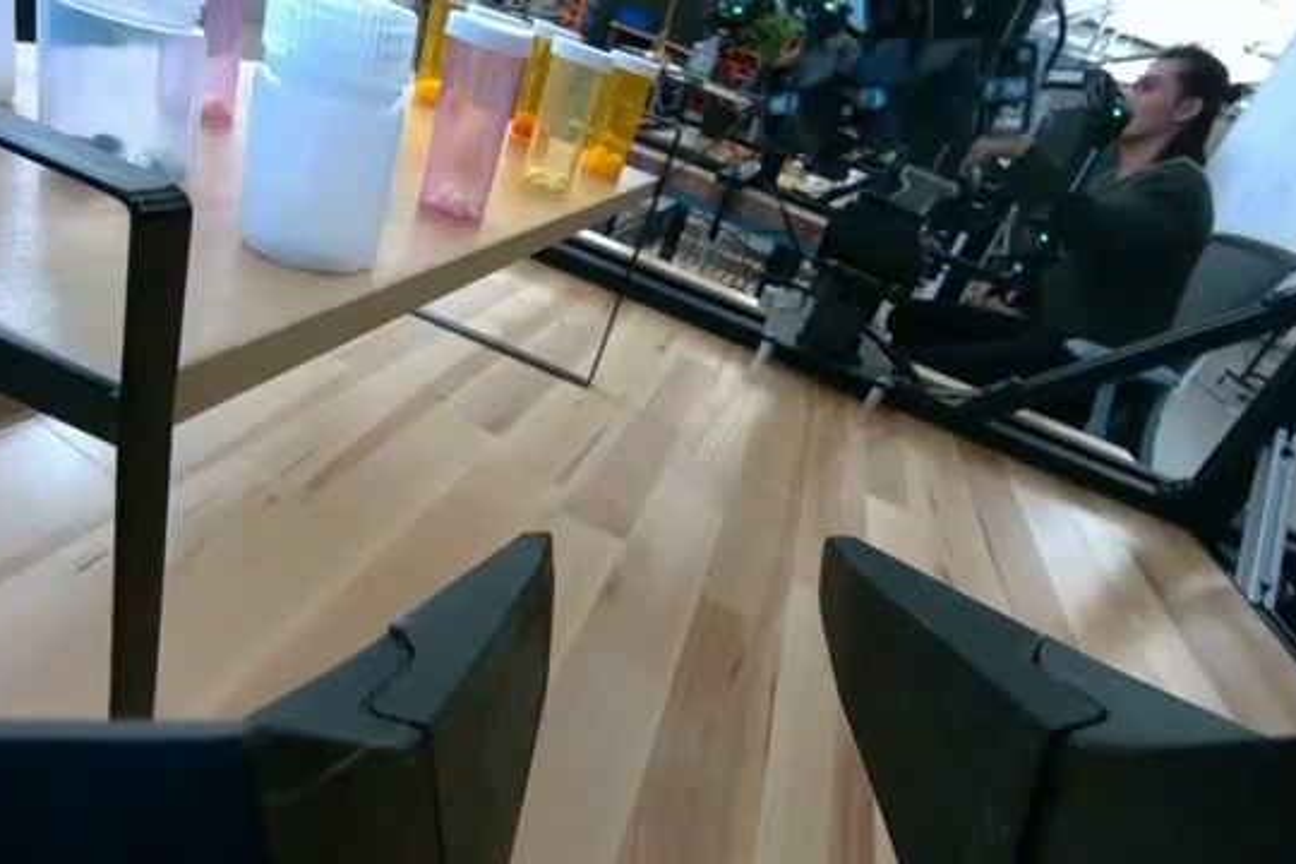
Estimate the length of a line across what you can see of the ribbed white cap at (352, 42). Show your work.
Real span ≈ 3.2 cm
Opposite edges: (262, 42), (416, 42)
Apparent span = 416 - 262 = 154 px
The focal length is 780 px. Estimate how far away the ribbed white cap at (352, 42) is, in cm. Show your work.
Depth = focal length × real span / apparent span = 780 × 3.2 / 154 = 16.2 cm
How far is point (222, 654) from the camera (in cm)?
26.0
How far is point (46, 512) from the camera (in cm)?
28.6
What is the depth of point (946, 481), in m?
0.60
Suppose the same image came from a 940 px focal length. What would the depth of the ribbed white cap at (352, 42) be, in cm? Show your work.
Depth = focal length × real span / apparent span = 940 × 3.2 / 154 = 19.5 cm
